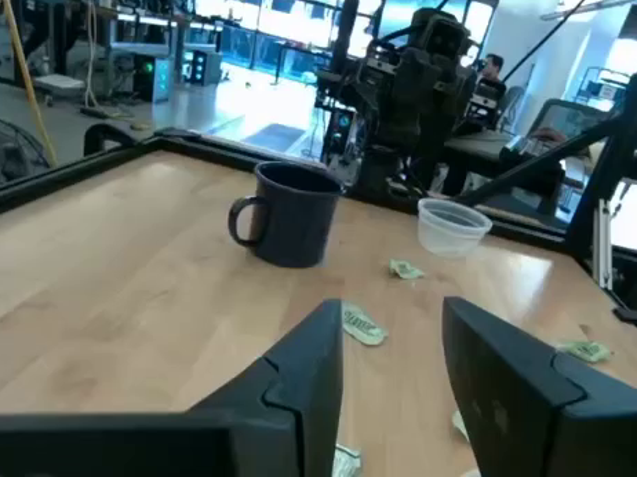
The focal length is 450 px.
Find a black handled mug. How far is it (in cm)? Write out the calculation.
Pixel: (290, 211)
Edges: (237, 199), (330, 224)
Size in pixels = √((330 - 237)² + (224 - 199)²) = 96 px
Real size ≈ 10.2 cm
Depth = focal length · real size / size in pixels = 450 · 10.2 / 96 = 47.8 cm
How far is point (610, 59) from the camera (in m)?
3.99
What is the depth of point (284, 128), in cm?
416.9
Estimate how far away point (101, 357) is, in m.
0.31
